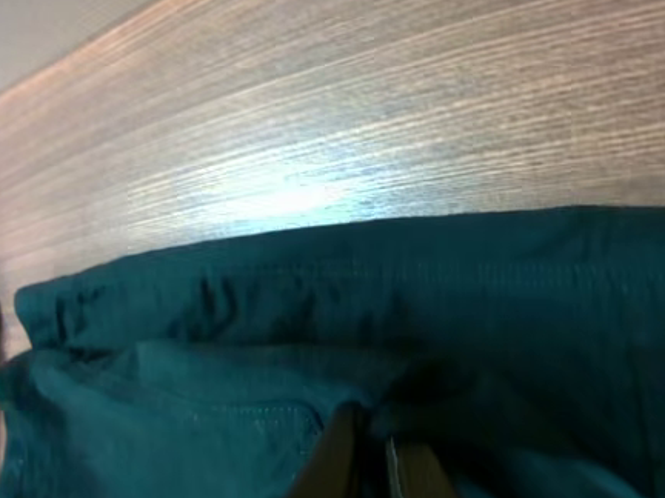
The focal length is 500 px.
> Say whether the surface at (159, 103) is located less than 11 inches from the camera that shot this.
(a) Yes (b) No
(b) No
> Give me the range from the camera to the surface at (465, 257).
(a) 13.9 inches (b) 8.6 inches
(b) 8.6 inches
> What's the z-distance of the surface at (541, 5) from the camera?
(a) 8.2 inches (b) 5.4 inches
(a) 8.2 inches
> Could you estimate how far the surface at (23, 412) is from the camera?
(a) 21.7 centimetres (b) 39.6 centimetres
(b) 39.6 centimetres
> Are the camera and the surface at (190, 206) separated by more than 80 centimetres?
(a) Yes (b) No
(b) No
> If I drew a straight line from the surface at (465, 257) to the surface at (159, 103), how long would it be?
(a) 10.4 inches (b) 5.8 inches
(a) 10.4 inches
